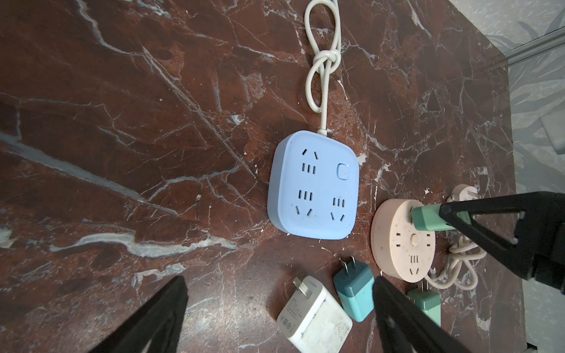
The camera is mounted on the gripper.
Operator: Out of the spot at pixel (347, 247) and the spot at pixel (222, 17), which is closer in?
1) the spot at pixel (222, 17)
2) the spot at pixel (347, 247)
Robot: 1
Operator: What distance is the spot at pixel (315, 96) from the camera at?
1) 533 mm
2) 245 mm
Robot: 2
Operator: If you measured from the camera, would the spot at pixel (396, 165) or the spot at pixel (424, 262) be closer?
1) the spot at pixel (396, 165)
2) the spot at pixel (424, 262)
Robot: 2
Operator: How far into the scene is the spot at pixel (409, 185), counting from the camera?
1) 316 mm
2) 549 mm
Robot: 1
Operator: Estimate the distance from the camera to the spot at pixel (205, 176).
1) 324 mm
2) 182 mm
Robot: 2
